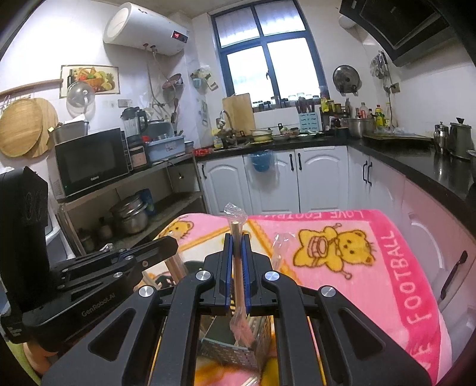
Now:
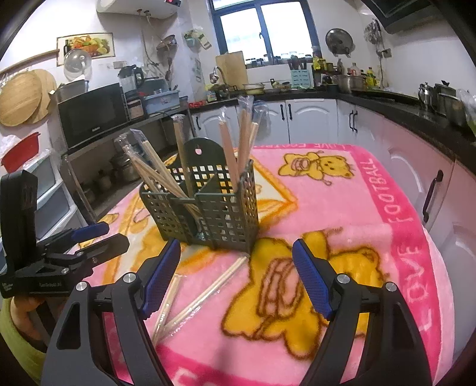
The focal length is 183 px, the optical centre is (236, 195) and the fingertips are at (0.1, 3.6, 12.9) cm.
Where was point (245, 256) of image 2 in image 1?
[256, 376]
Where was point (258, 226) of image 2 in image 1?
[270, 340]
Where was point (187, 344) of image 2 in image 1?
out of view
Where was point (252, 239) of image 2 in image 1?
[264, 357]
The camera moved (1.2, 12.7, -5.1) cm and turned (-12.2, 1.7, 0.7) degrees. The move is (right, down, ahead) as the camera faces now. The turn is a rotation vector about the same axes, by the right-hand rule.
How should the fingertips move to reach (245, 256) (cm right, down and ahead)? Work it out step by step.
Same point in image 1: (256, 376)
Lens distortion: too large to triangulate
Depth ≈ 26.4 cm
Right of the camera ≈ 1.4 cm
Down from the camera ≈ 9.2 cm
From the fingertips = (right, down, depth) − fingertips = (1.4, 9.2, 26.4) − (0.1, 3.6, 12.9) = (1.3, 5.6, 13.5) cm
Would closing now pinch that exact spot? no
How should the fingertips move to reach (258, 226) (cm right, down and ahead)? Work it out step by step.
Same point in image 1: (270, 340)
Lens distortion: too large to triangulate
Depth ≈ 30.7 cm
Right of the camera ≈ 3.7 cm
Down from the camera ≈ 5.4 cm
From the fingertips = (right, down, depth) − fingertips = (3.7, 5.4, 30.7) − (0.1, 3.6, 12.9) = (3.6, 1.8, 17.8) cm
Would closing now pinch that exact spot? no
